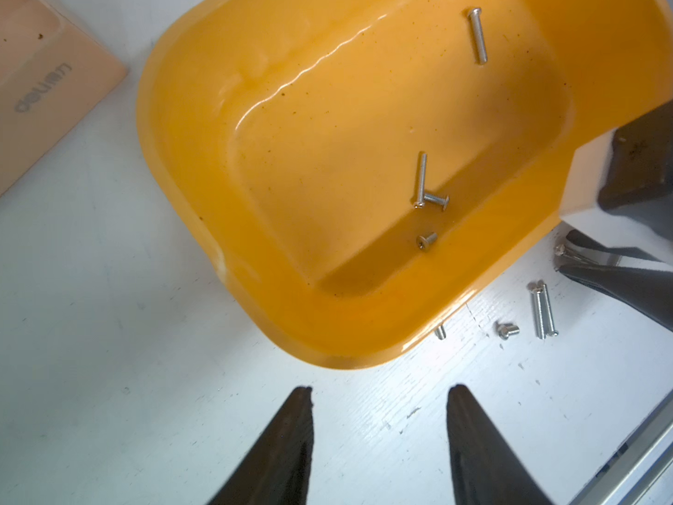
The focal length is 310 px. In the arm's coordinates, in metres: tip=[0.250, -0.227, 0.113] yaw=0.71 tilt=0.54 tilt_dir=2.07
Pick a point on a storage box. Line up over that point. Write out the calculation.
Storage box: at (28, 73)
Where the gripper would land: (372, 356)
Error right in the image ~ -0.156 m
Error up in the image ~ 0.119 m
Image right, in the arm's axes = (cos(yaw), sin(yaw)) = (cos(0.71), sin(0.71)) = (0.758, 0.652)
Image up, in the arm's axes = (-sin(yaw), cos(yaw)) = (-0.652, 0.758)
Move = error right * image right + error up * image up = -0.156 * (0.758, 0.652) + 0.119 * (-0.652, 0.758) = (-0.196, -0.012) m
Target = tip + move = (0.250, -0.227) + (-0.196, -0.012) = (0.054, -0.239) m
Distance to move = sqrt((-0.196)**2 + (-0.012)**2) = 0.196 m
Lined up before the move (within 0.02 m)? 0.196 >= 0.02, so no
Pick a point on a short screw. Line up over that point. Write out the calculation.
Short screw: at (430, 197)
Where the gripper would land: (372, 356)
Error right in the image ~ 0.042 m
Error up in the image ~ 0.072 m
Image right, in the arm's axes = (cos(yaw), sin(yaw)) = (cos(0.71), sin(0.71)) = (0.758, 0.652)
Image up, in the arm's axes = (-sin(yaw), cos(yaw)) = (-0.652, 0.758)
Move = error right * image right + error up * image up = 0.042 * (0.758, 0.652) + 0.072 * (-0.652, 0.758) = (-0.015, 0.082) m
Target = tip + move = (0.250, -0.227) + (-0.015, 0.082) = (0.235, -0.145) m
Distance to move = sqrt((-0.015)**2 + 0.082**2) = 0.083 m
Lined up before the move (within 0.02 m)? 0.083 >= 0.02, so no
